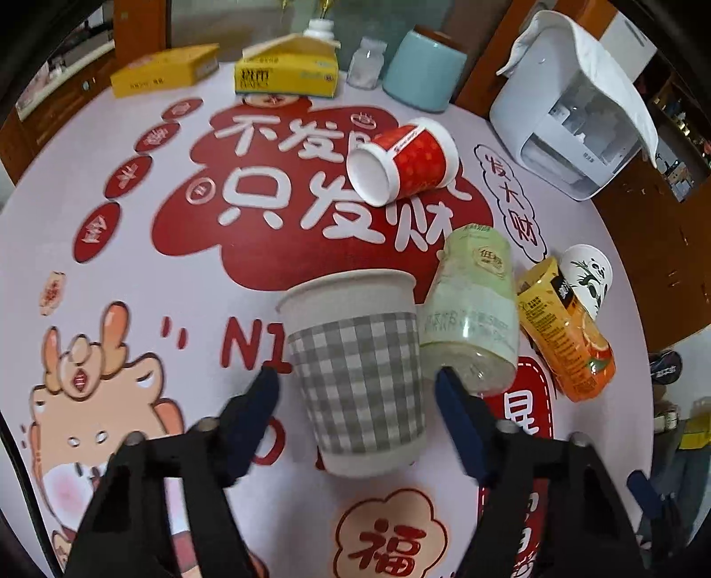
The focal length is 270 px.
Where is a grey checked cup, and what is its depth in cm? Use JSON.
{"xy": [356, 368], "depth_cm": 10.4}
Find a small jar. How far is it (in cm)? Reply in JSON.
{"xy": [364, 79], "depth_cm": 31.9}
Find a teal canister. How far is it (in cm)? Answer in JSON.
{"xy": [430, 87], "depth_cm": 30.2}
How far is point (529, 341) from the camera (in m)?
0.21
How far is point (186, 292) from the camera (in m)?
0.16
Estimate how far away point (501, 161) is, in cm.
34.7
